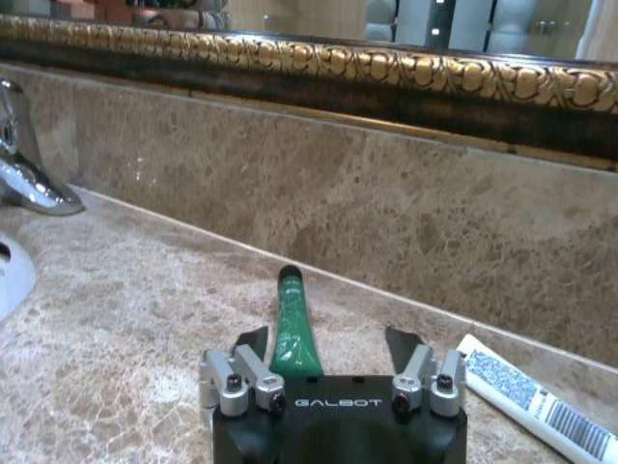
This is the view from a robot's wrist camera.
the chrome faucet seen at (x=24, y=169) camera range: 38.9 centimeters
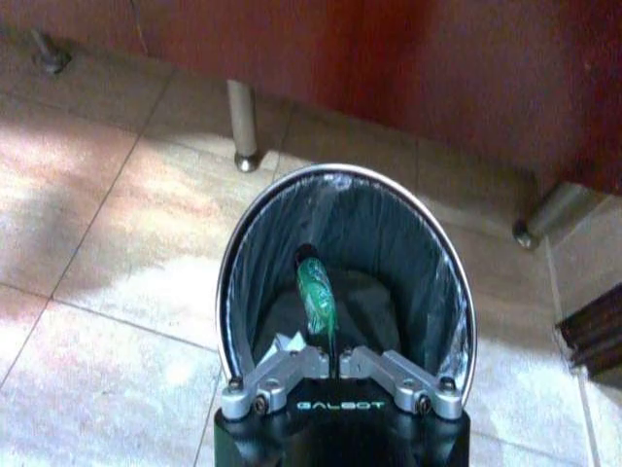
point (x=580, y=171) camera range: 48.2 centimeters
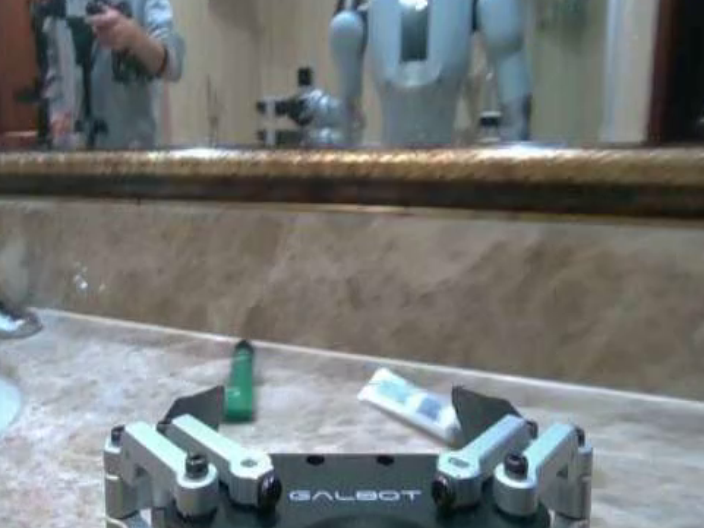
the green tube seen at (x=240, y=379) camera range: 46.0 centimeters
